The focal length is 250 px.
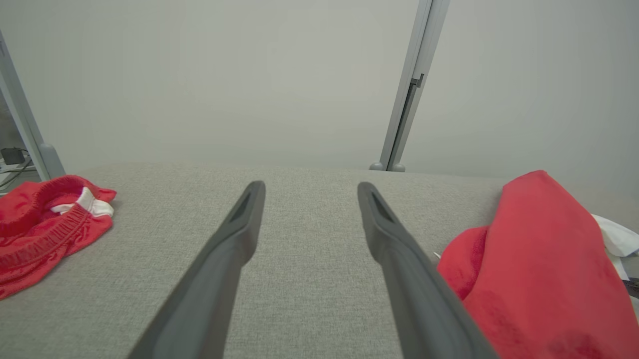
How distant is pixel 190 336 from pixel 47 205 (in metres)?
0.34

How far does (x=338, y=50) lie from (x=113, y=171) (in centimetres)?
51.8

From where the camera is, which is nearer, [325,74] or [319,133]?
[325,74]

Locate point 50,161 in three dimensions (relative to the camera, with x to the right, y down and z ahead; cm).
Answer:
(-80.2, -3.3, 69.1)

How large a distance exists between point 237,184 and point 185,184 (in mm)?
72

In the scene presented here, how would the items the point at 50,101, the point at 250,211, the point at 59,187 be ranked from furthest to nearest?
the point at 50,101 > the point at 59,187 > the point at 250,211

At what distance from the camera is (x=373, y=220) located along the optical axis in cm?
8.3

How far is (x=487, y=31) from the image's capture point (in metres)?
0.58

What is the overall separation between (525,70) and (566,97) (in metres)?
0.17

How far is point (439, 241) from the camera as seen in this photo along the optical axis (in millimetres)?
277

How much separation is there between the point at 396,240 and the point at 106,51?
0.79 metres

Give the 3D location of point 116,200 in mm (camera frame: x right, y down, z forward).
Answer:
(-257, 36, 303)

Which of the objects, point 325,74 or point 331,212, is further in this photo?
point 325,74

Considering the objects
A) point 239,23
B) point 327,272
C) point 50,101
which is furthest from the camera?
point 50,101

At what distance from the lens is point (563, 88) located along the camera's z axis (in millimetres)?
648

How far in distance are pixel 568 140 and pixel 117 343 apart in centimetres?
110.1

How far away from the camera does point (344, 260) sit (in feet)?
0.80

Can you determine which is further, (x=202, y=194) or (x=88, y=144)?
(x=88, y=144)

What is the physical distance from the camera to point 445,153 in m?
0.74

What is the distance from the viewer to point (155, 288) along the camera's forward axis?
20.3 cm

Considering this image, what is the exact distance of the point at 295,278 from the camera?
22.2 cm

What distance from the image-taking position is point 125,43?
0.56m

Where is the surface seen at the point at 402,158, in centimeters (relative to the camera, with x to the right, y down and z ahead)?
(25.5, -4.4, 75.1)
